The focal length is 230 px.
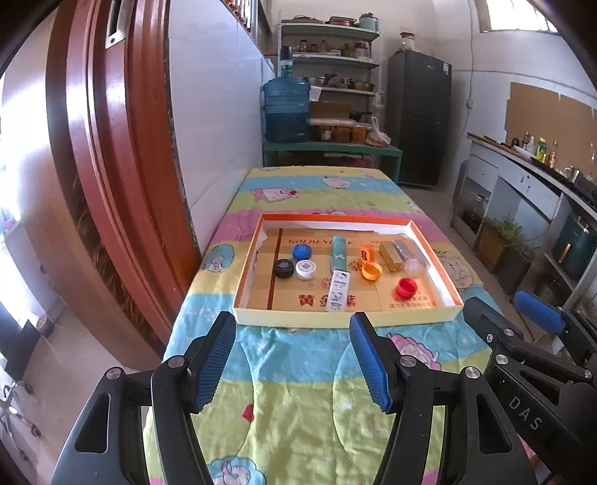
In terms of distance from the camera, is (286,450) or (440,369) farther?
(440,369)

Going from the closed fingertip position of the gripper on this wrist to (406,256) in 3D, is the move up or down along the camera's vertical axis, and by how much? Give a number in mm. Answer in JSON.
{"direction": "up", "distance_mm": 33}

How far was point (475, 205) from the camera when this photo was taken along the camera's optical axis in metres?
1.272

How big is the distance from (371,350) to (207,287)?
0.939ft

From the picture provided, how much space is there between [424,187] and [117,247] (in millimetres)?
2658

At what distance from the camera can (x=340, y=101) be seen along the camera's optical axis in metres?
2.035

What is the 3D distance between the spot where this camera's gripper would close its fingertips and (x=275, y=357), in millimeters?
133

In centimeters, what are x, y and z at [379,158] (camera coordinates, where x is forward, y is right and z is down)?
(232.0, 97.1, -109.8)

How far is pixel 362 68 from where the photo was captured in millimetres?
1772

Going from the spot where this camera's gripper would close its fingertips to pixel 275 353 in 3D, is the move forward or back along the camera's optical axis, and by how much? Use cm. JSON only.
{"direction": "forward", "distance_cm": 11.0}

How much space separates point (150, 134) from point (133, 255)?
181 millimetres

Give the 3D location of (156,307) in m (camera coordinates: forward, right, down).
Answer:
(0.363, -0.255, 0.097)

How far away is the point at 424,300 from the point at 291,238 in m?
0.254

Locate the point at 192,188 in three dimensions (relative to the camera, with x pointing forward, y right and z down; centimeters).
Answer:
(36.4, -17.8, -11.7)

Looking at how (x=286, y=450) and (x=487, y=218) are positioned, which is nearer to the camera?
(x=286, y=450)

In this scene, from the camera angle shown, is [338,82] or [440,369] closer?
[440,369]

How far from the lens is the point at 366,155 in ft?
6.952

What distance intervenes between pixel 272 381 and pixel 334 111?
140.7 centimetres

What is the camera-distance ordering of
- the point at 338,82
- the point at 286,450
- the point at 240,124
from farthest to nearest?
the point at 338,82
the point at 240,124
the point at 286,450

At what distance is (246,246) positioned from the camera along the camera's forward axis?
0.404 m

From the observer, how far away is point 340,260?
0.344 metres

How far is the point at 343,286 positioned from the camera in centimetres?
30.4

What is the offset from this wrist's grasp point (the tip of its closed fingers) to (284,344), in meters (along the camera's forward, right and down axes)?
(0.119, -0.010, 0.068)

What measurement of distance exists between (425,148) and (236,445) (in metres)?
2.574

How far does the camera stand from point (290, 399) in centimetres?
19.8

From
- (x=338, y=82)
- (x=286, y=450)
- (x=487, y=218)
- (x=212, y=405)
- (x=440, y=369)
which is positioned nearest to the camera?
(x=286, y=450)

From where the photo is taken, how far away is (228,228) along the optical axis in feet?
1.488
